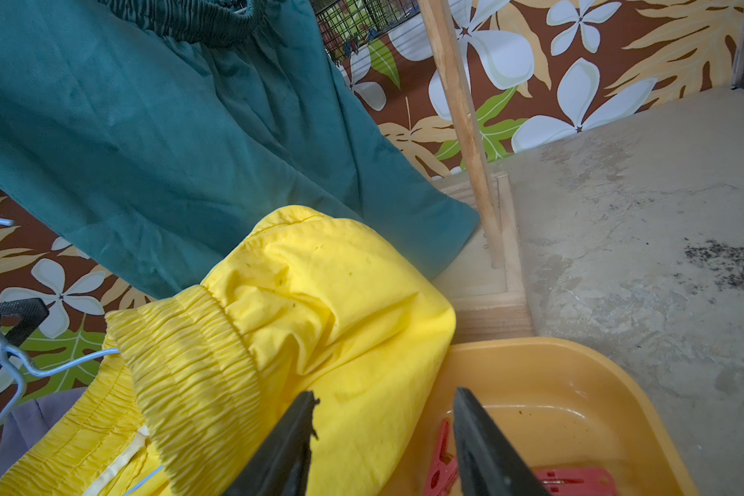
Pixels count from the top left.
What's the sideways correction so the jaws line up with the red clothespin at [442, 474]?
Right 1.8 inches.
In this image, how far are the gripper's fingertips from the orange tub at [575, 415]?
7.7 inches.
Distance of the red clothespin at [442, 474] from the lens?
8.3 inches.
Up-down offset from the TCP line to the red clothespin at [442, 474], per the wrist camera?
Down 5.9 inches.
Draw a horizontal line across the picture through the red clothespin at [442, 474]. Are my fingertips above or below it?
Above.
